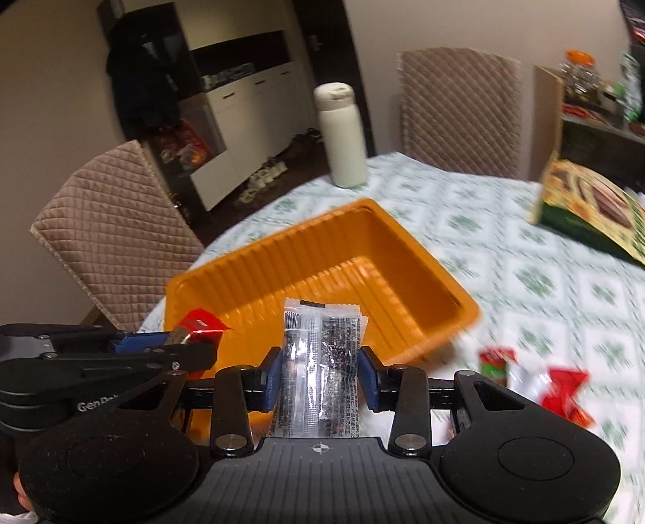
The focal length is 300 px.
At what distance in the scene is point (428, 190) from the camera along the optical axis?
18.88 inches

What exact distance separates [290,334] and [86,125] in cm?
218.7

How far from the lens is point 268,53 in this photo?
7.634 feet

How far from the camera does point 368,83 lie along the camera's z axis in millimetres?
1185

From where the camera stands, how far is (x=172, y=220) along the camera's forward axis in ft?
2.971

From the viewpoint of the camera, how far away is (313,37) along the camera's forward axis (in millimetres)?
2452

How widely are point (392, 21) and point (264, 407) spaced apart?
1353 mm

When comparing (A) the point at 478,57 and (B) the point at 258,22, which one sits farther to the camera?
(B) the point at 258,22

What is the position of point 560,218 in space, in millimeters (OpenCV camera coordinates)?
(324, -65, 324)

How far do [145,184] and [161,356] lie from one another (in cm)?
87.0

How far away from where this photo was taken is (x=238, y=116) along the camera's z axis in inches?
84.44

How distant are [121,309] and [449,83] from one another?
128.1 centimetres

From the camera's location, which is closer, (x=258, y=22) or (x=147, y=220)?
(x=147, y=220)

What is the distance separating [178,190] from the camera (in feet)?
6.648

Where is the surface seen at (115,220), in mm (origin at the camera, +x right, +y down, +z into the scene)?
(-615, -132, 758)

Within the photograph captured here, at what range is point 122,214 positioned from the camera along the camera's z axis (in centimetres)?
77.4

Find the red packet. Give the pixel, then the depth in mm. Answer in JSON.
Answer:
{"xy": [200, 324], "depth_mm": 194}

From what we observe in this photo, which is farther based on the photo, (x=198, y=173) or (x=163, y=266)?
(x=198, y=173)
